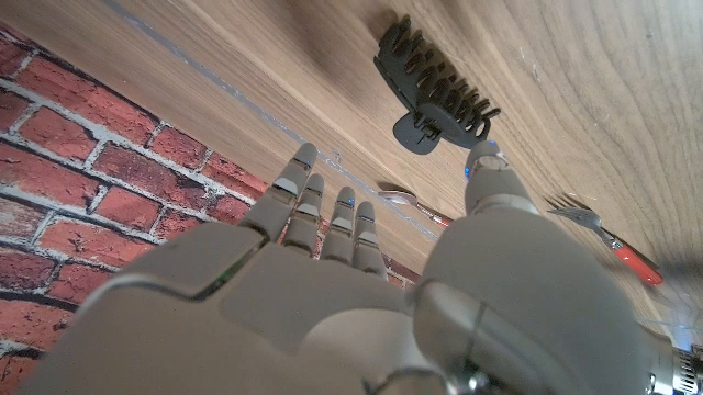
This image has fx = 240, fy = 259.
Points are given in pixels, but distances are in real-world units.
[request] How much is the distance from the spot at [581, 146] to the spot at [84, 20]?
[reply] Approximately 0.544 m.
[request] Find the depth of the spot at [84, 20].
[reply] Approximately 0.294 m.
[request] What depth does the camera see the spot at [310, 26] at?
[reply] Approximately 0.196 m.
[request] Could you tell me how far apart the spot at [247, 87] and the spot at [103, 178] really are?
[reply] Approximately 0.372 m.
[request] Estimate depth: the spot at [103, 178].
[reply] Approximately 0.443 m.
